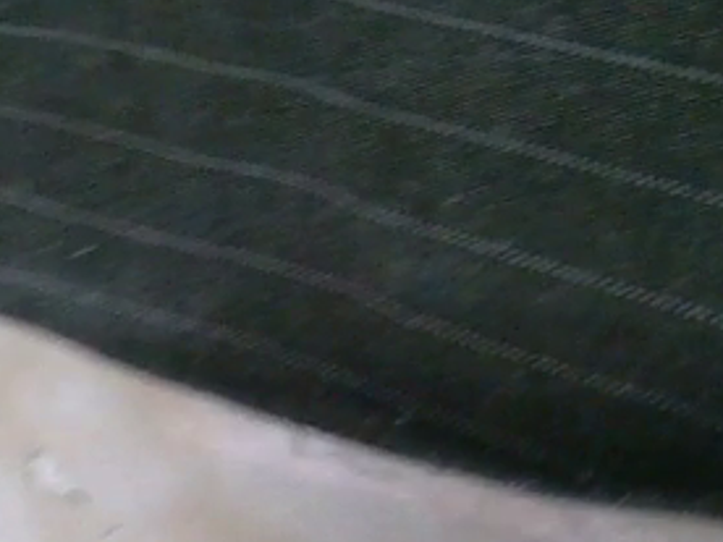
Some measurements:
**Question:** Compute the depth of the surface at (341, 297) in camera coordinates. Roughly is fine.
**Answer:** 5 inches

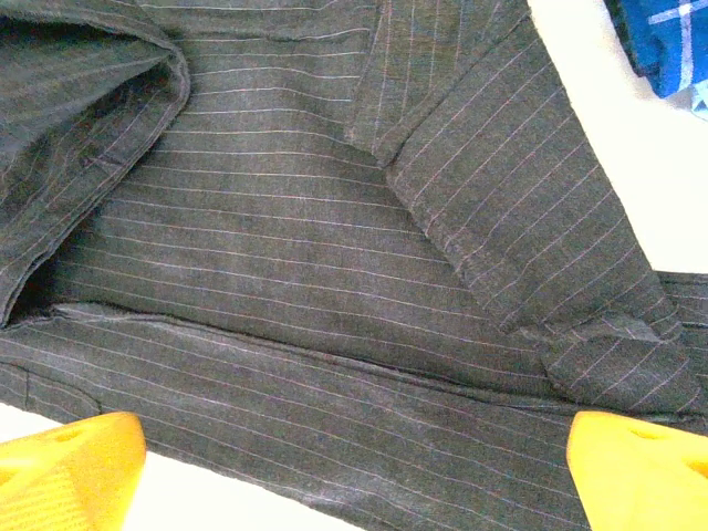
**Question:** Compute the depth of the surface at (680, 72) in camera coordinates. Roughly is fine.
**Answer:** 6 inches

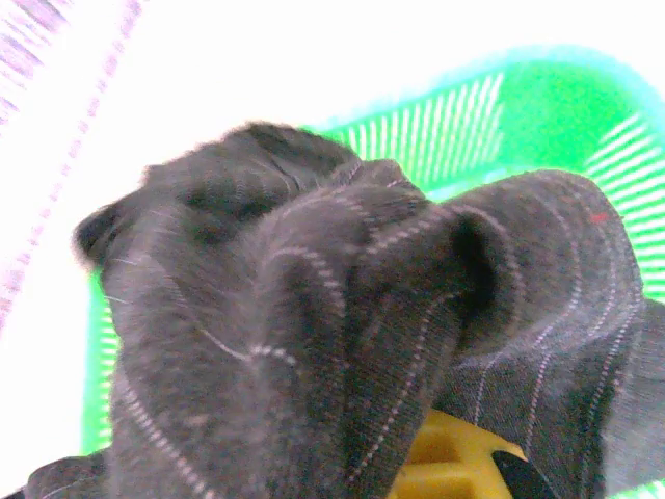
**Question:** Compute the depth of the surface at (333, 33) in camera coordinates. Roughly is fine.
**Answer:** 16 inches

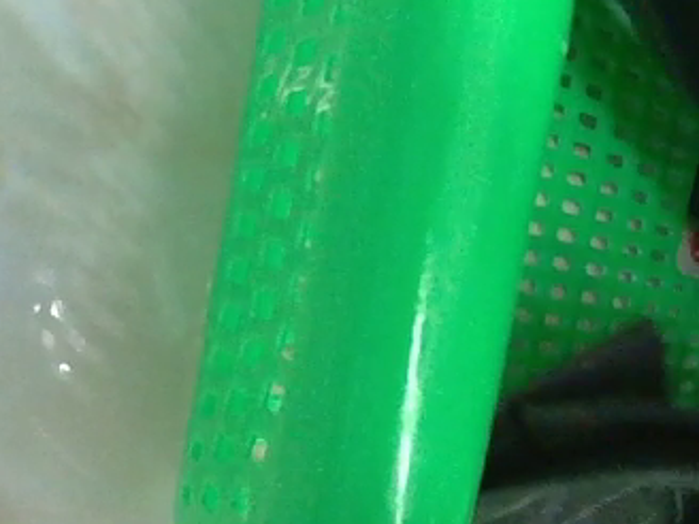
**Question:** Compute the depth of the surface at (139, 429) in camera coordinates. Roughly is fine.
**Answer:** 6 inches

